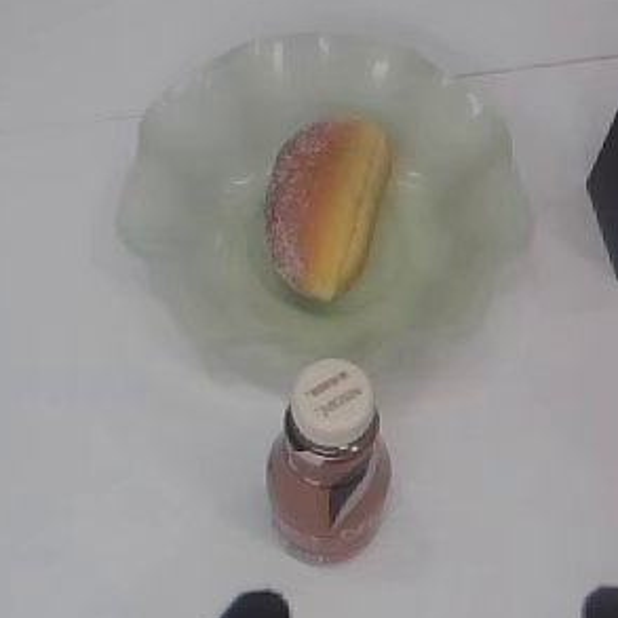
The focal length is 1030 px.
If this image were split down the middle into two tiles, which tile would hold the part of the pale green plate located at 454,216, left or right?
right
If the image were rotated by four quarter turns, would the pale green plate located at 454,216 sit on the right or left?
right
